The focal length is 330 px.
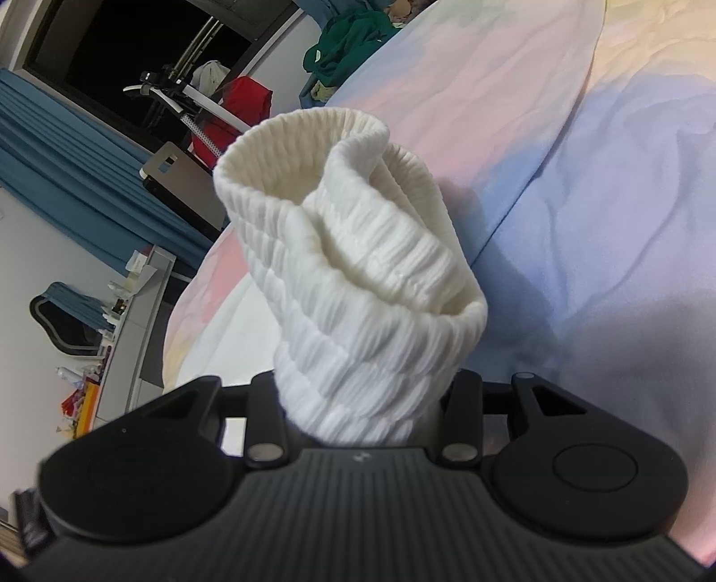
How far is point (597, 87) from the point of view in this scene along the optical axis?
149mm

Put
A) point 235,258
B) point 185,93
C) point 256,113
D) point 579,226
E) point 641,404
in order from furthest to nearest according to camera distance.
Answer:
point 256,113, point 185,93, point 235,258, point 579,226, point 641,404

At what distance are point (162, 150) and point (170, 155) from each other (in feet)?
0.132

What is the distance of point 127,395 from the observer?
106.8 centimetres

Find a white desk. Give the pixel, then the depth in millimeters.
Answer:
(134, 322), 1317 millimeters

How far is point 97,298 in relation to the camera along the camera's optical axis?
1586 millimetres

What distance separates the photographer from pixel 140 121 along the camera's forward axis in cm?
164.5

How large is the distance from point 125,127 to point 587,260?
2.339 m

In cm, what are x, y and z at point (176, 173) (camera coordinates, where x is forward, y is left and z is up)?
(99.6, 67.0, 38.8)

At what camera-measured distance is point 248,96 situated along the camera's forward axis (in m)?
1.092

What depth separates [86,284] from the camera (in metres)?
1.559

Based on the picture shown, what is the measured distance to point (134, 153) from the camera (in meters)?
1.391

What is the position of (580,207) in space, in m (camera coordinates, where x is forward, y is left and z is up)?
(0.137, -0.105, 0.038)

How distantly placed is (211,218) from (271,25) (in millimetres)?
1063

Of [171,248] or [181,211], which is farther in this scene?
[171,248]

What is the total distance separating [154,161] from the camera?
0.901m

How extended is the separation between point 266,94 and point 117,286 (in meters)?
1.534

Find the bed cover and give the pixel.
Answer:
(581,224)

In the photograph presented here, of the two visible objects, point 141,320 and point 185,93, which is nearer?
point 185,93
